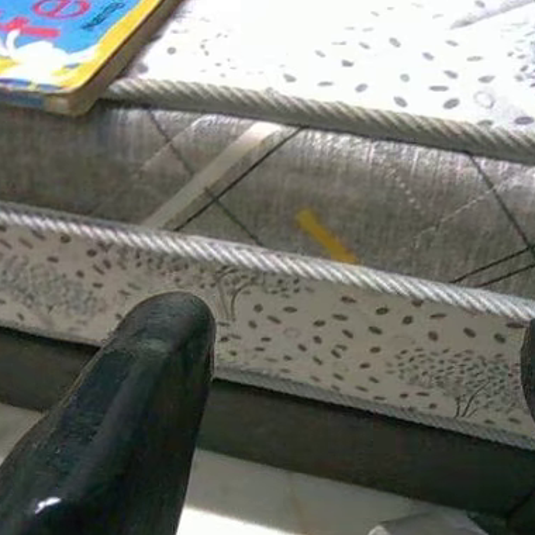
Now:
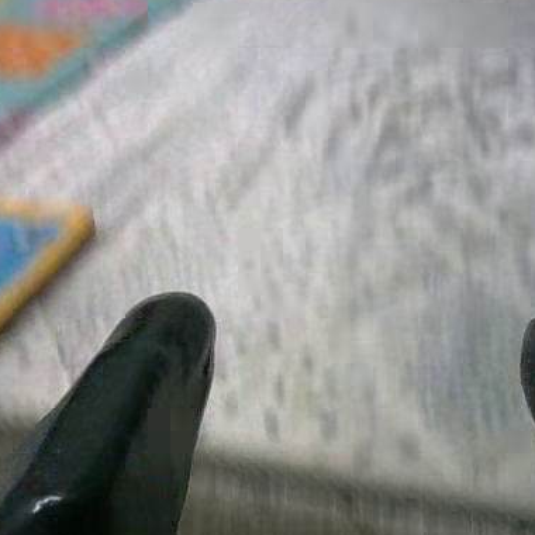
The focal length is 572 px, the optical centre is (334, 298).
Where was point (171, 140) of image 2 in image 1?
out of view
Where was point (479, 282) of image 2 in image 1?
out of view
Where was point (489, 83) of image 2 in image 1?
out of view
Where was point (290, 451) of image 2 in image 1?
[420, 111]
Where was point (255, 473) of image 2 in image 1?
[390, 126]
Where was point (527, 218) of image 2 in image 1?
out of view
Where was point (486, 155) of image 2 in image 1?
out of view
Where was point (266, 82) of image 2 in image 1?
out of view
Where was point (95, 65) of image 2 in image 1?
out of view
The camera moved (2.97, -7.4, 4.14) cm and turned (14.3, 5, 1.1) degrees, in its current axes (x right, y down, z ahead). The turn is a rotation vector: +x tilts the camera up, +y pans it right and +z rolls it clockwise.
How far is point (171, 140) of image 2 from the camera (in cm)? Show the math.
Match in image 1: out of view, so can't triangulate
Estimated depth ≈ 40.5 cm
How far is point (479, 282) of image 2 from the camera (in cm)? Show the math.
Match in image 1: out of view, so can't triangulate
Estimated depth ≈ 29.6 cm
